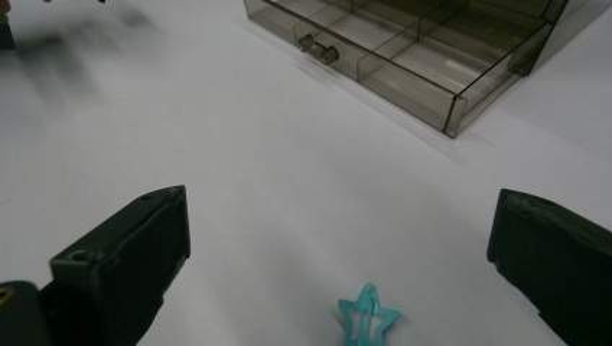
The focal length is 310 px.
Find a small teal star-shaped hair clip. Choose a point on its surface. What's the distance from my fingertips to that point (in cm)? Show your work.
Where the fingertips would meet: at (330, 191), depth ≈ 11.2 cm
Small teal star-shaped hair clip: at (365, 306), depth ≈ 13.6 cm
Forward = object depth - fingertip depth = 13.6 - 11.2 = 2.4 cm
Right of the fingertips ≈ 1.7 cm
Down from the fingertips ≈ 5.2 cm
Distance = √(forward² + right² + down²) = √(2.4² + 1.7² + 5.2²) = 6.0 cm
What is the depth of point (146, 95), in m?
0.25
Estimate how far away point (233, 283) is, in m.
0.15
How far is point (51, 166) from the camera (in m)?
0.21
